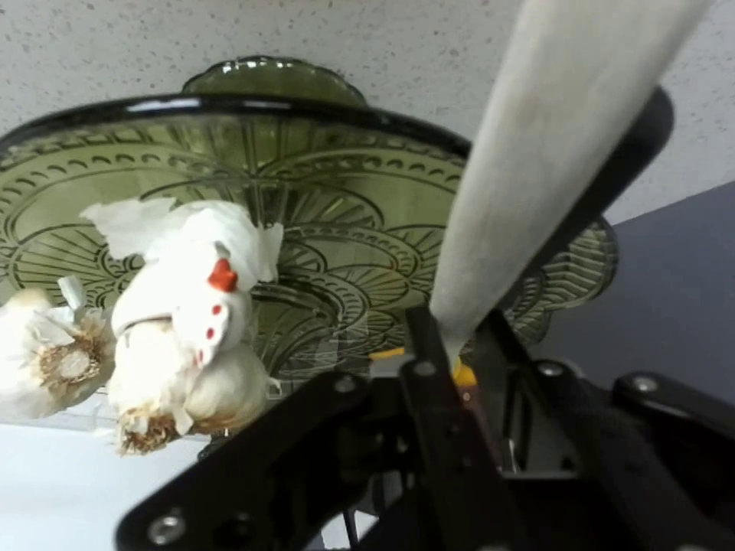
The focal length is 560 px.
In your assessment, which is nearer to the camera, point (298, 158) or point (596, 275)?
point (298, 158)

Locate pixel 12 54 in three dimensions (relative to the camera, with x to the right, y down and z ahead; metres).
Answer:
(-0.168, -0.105, 0.260)

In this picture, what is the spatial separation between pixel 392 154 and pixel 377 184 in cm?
2.0

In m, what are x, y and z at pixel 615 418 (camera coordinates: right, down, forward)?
(0.044, 0.025, 0.101)

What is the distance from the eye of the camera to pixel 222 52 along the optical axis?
26.8 centimetres

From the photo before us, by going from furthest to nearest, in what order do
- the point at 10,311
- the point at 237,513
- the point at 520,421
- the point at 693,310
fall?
the point at 693,310 → the point at 10,311 → the point at 520,421 → the point at 237,513

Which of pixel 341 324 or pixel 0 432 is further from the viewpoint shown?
pixel 0 432

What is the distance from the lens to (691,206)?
414 mm

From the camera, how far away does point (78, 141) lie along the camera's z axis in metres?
0.144

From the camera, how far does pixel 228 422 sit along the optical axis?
179 mm

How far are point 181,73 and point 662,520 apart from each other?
0.276m

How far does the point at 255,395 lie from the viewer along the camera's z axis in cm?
18.1

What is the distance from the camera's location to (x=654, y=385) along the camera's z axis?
119 millimetres

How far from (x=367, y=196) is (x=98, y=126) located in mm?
83

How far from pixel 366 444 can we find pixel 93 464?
0.528 metres

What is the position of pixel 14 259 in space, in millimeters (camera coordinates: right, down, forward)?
(-135, -6, 210)

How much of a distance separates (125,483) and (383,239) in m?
0.478

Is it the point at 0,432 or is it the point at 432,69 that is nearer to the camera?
the point at 432,69

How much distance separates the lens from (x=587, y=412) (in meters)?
0.102

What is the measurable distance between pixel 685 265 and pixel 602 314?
6.7 centimetres

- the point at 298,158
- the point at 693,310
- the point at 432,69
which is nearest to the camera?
the point at 298,158

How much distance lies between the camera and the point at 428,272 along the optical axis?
243mm

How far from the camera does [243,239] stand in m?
0.176
